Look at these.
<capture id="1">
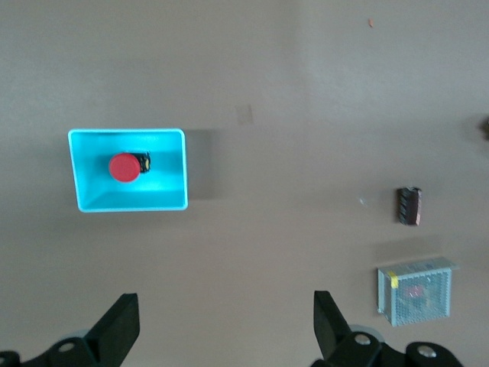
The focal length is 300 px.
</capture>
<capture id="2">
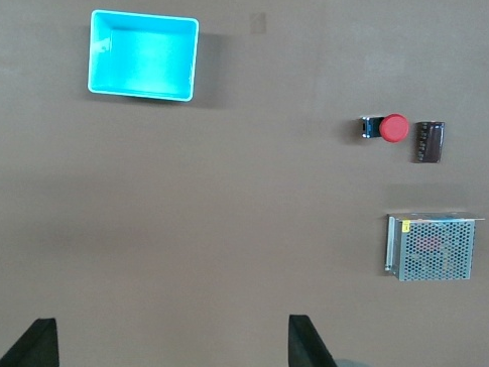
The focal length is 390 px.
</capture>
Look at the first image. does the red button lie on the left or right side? Left.
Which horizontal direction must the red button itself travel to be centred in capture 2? Left.
